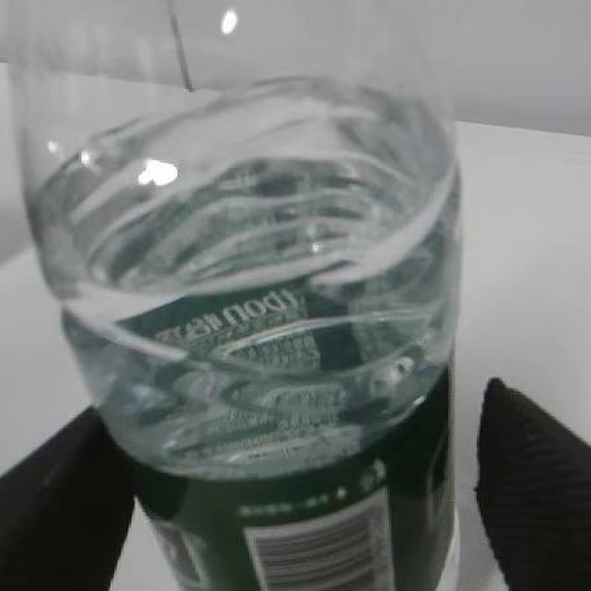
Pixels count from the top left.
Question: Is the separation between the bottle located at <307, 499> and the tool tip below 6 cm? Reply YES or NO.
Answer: YES.

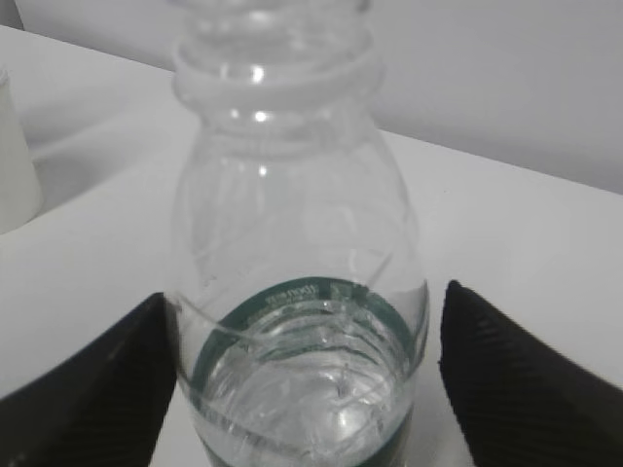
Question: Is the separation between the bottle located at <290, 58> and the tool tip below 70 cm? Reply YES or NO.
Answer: YES.

